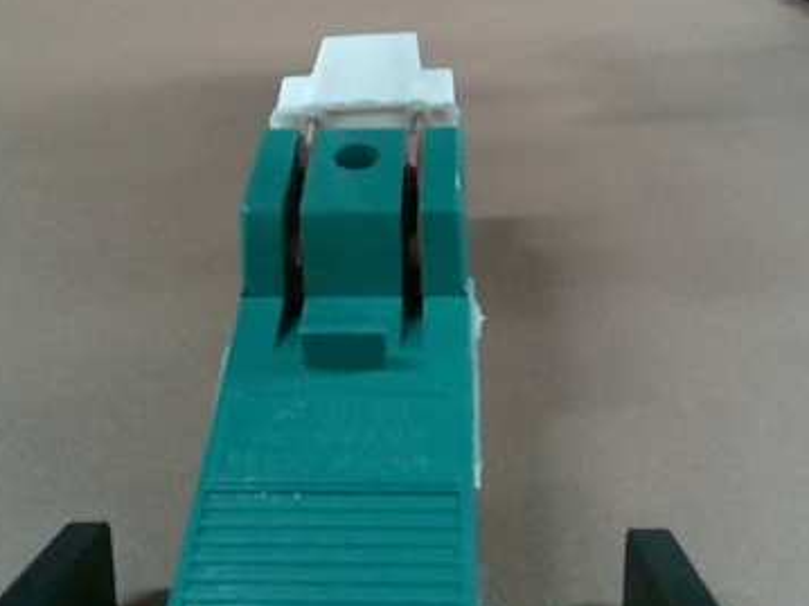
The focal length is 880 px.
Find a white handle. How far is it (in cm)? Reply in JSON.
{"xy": [366, 88], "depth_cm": 18.8}
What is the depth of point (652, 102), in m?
0.273
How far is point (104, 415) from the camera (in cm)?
18.6
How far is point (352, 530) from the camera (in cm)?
13.1
